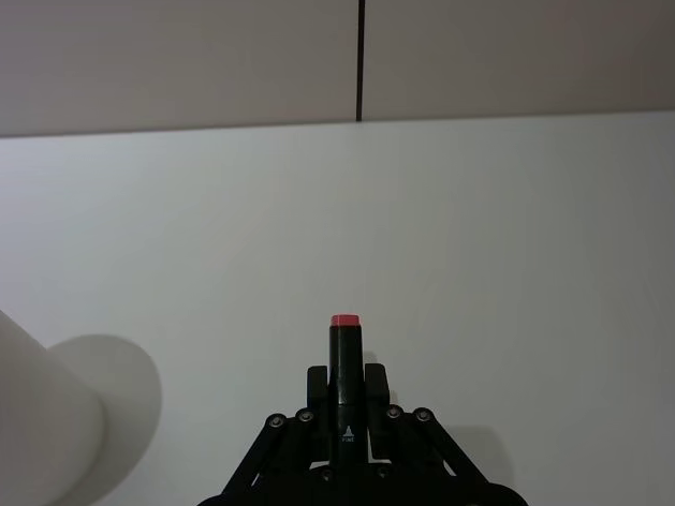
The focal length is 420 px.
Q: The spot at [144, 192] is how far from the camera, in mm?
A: 326 mm
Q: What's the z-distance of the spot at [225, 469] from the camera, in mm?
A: 216 mm
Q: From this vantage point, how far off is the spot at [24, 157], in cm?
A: 34.9 cm
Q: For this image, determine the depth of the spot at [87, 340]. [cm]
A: 25.7 cm
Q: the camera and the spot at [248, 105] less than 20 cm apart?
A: nope
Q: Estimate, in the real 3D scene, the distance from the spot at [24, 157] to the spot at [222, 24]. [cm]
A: 20.9 cm
